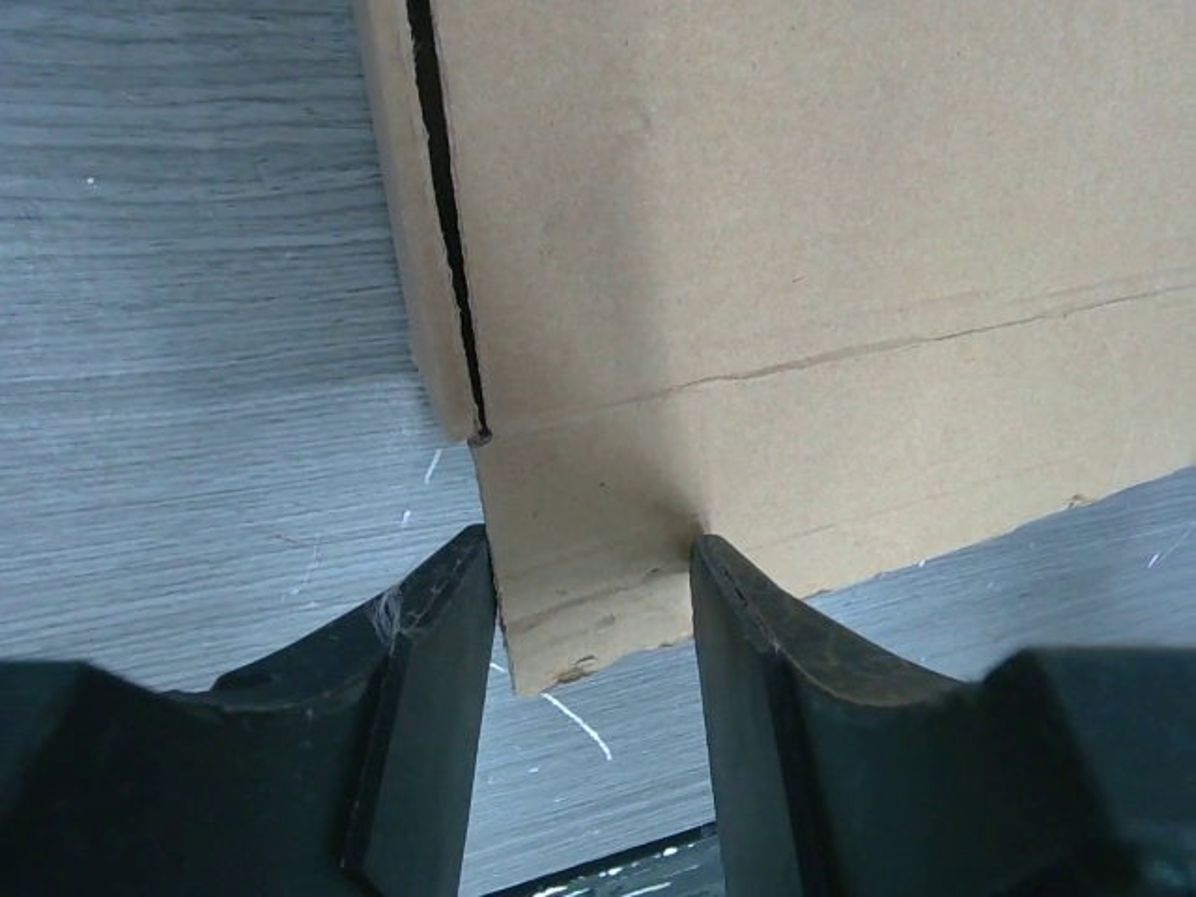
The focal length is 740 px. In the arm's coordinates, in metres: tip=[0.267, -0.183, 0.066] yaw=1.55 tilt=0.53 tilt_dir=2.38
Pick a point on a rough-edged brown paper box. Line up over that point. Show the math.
Rough-edged brown paper box: pixel (825, 279)
Spot straight below the gripper: (587, 535)
Offset right in the picture ≈ 0.044 m
Offset up in the picture ≈ 0.050 m
Picture right, in the arm's axes = (cos(yaw), sin(yaw)) = (cos(1.55), sin(1.55)) = (0.021, 1.000)
Picture up, in the arm's axes = (-sin(yaw), cos(yaw)) = (-1.000, 0.021)
Move = offset right · picture right + offset up · picture up = 0.044 · (0.021, 1.000) + 0.050 · (-1.000, 0.021) = (-0.049, 0.045) m
New position = tip + move = (0.267, -0.183) + (-0.049, 0.045) = (0.218, -0.138) m
Length of the move = √((-0.049)² + 0.045²) = 0.067 m
Lined up already (within 0.02 m)? 0.067 ≥ 0.02, so no
